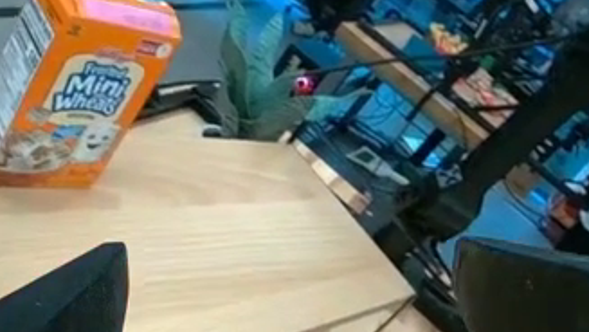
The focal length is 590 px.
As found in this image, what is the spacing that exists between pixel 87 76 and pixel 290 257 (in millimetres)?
222

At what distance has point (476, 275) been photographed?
0.334ft

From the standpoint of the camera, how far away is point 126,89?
1.050 feet

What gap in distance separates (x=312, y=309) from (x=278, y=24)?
0.382 metres

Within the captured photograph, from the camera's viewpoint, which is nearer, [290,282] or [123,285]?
[123,285]

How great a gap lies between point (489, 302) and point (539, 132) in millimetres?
667

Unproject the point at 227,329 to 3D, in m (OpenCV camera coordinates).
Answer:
(-0.041, 0.099, 0.351)

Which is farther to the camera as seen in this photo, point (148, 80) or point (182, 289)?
point (182, 289)

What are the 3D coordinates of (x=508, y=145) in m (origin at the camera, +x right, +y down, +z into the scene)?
(0.254, -0.025, 0.730)

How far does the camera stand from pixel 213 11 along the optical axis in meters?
4.029

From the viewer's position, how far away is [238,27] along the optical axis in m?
0.640

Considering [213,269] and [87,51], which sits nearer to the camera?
[87,51]

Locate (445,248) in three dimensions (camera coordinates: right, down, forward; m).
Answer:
(0.221, 0.122, 0.892)

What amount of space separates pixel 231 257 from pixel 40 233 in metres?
0.136

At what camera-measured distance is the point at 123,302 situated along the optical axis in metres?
0.103

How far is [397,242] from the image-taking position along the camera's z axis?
823 millimetres

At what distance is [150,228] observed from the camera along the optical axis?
376 millimetres

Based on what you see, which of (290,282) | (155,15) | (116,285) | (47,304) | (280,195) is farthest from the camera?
(280,195)

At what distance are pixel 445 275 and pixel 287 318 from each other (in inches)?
20.65

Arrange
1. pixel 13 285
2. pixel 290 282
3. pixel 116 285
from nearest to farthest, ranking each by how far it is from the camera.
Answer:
pixel 116 285
pixel 13 285
pixel 290 282

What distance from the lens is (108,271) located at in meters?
0.093

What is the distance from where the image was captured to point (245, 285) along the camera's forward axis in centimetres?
39.3

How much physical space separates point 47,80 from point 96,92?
30mm
